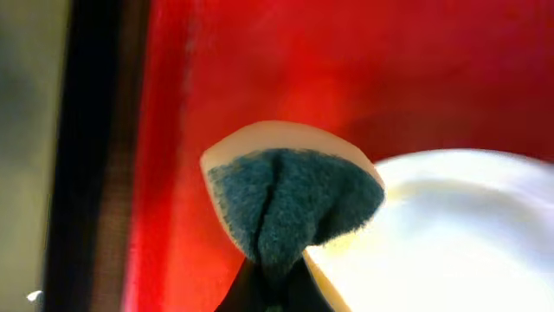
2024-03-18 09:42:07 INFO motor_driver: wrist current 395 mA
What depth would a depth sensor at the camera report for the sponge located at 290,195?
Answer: Approx. 7.0 cm.
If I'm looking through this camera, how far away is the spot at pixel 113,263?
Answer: Approx. 15.5 cm.
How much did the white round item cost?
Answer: I can't tell its price from the photo.
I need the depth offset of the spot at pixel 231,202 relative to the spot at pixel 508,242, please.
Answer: Approx. -6.5 cm.
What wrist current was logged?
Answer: The logged wrist current was 395 mA.
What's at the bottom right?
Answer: It's a round white object that looks like a plate.
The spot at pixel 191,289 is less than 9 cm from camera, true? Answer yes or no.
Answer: No.
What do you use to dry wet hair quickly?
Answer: A hair dryer
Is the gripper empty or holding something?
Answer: Holding something
